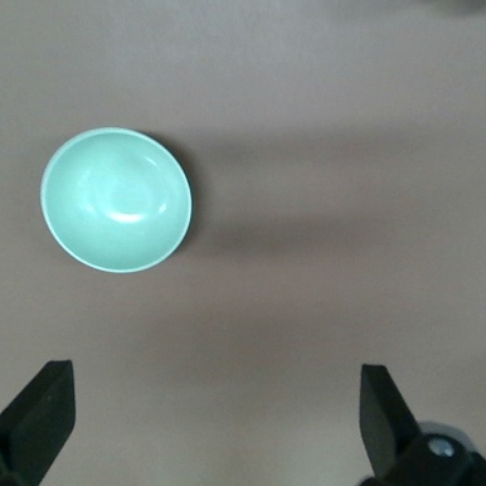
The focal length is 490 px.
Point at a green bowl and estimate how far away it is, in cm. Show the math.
Pixel: (115, 189)
Edge pixels: (62, 146), (170, 254)
Size in pixels = √((170 - 62)² + (254 - 146)²) = 153 px
Real size ≈ 13.8 cm
Distance = focal length × real size / size in pixels = 490 × 13.8 / 153 = 44.2 cm
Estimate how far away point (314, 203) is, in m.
0.491
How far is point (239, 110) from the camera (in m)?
0.469
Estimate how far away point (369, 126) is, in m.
0.471
